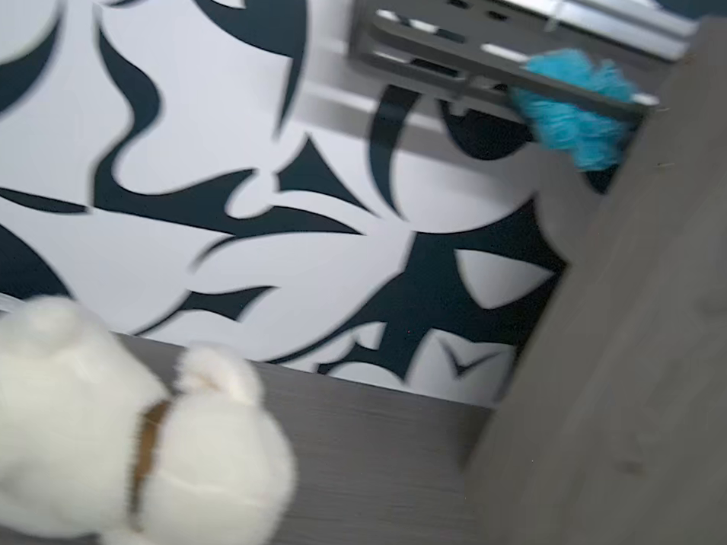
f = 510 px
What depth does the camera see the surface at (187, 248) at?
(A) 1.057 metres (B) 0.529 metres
B

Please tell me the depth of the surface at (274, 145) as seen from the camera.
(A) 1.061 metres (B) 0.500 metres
B

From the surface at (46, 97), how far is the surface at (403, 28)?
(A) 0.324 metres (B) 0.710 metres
A

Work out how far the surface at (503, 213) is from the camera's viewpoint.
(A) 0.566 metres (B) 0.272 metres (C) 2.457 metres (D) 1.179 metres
A

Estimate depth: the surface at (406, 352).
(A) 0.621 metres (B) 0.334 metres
A

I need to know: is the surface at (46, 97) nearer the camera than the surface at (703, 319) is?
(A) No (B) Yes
A

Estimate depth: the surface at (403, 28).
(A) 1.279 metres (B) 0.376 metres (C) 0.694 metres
B

